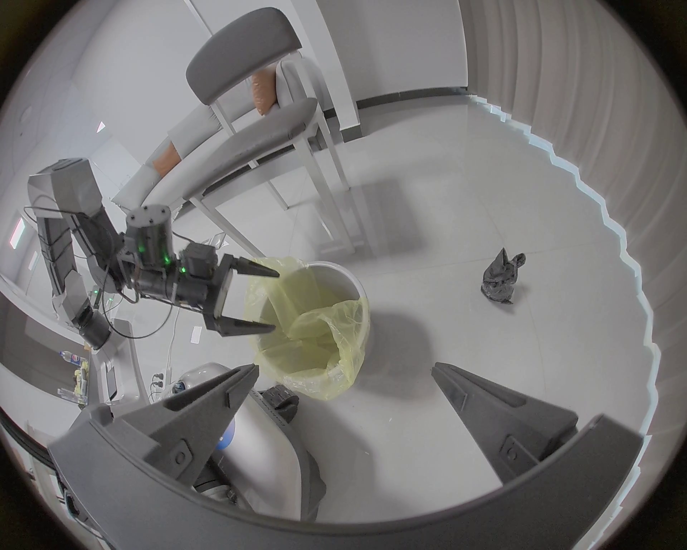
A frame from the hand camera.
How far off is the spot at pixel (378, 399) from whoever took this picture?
16.6 in

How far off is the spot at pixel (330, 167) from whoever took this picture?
39.2 in

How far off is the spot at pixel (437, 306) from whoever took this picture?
19.0 in

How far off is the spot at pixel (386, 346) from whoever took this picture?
18.9 in

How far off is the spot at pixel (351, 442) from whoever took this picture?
15.1 in

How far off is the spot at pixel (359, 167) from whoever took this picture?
35.7 in

